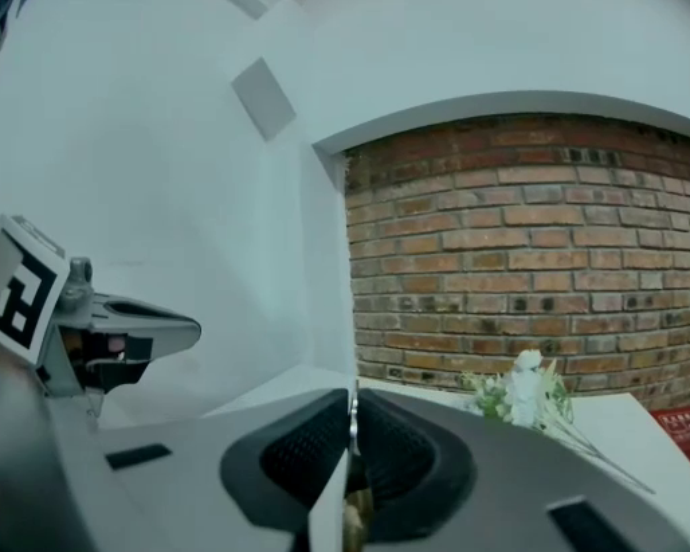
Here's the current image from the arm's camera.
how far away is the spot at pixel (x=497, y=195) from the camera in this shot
46.1 centimeters.
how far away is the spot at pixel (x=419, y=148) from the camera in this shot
55.8 centimeters.
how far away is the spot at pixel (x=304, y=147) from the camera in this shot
54.8 centimeters.
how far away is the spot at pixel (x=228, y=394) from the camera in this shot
44.3 centimeters.
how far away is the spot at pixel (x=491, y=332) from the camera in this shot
47.8 centimeters.
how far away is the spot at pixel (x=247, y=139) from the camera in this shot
55.0 centimeters.
